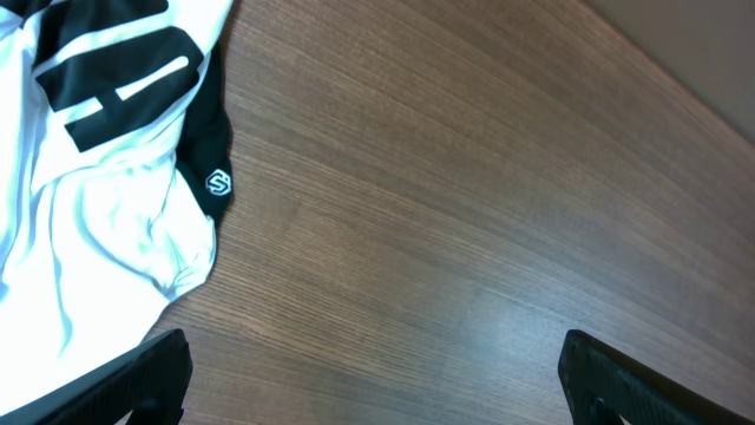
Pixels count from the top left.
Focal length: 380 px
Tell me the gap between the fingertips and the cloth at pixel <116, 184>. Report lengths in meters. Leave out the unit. 0.196
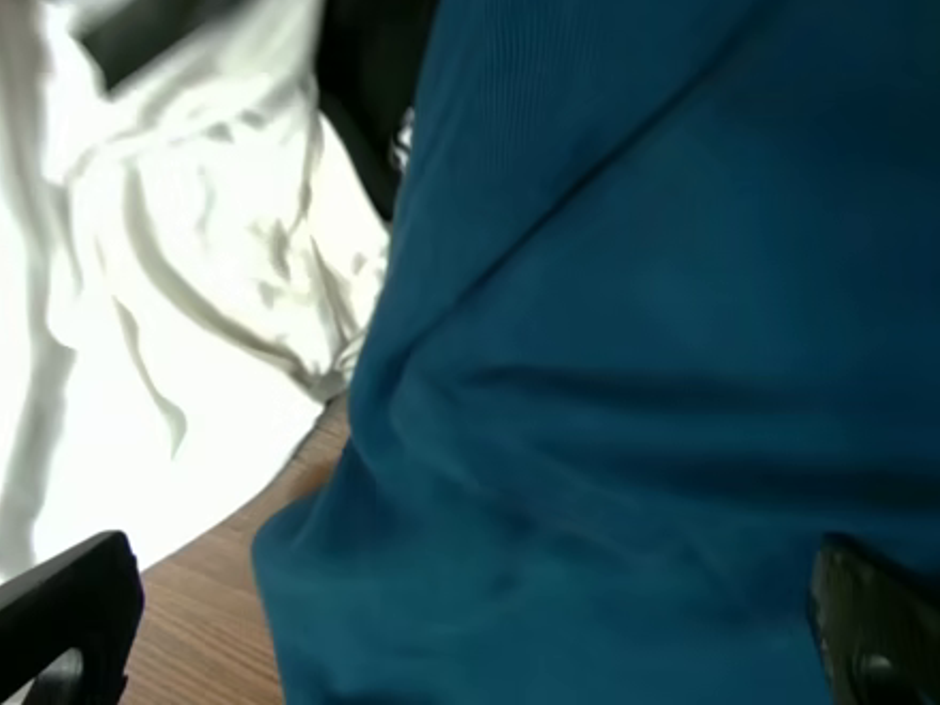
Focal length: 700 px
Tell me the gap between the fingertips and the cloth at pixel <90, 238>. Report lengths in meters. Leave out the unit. 0.144
